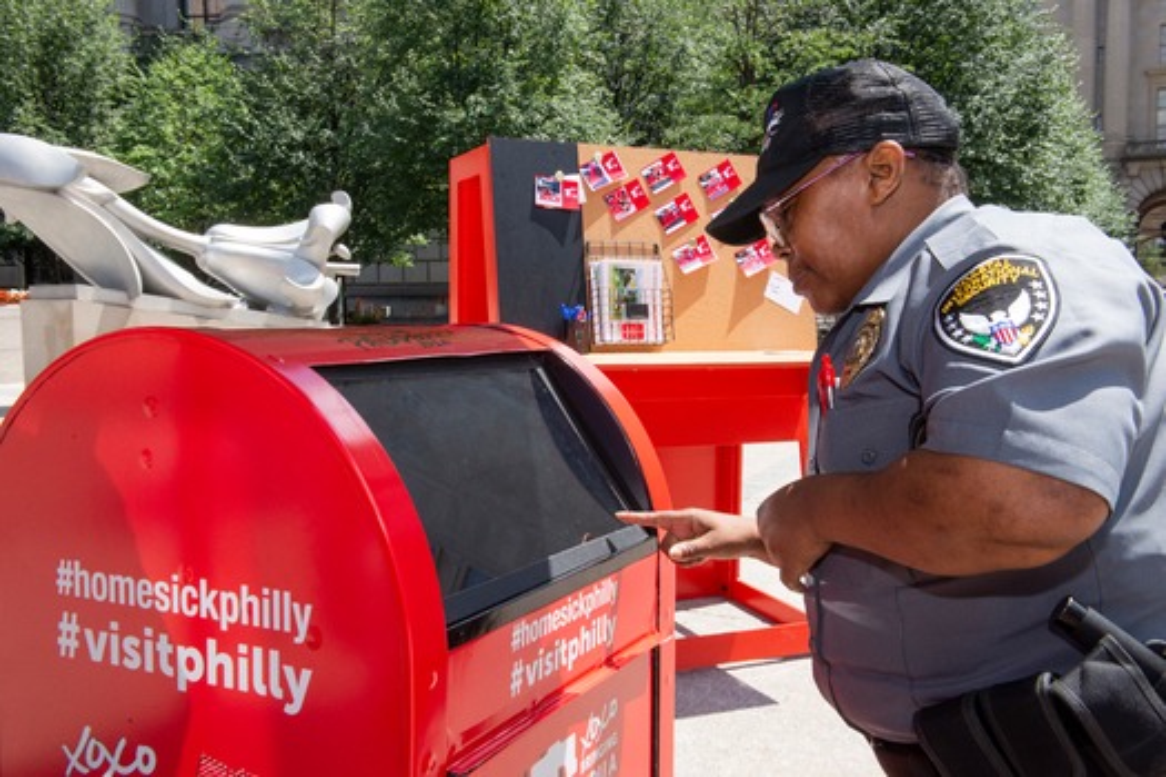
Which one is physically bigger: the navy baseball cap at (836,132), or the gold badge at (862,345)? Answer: The navy baseball cap.
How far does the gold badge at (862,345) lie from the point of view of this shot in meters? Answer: 1.53 metres.
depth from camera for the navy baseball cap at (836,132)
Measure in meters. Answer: 1.52 metres.
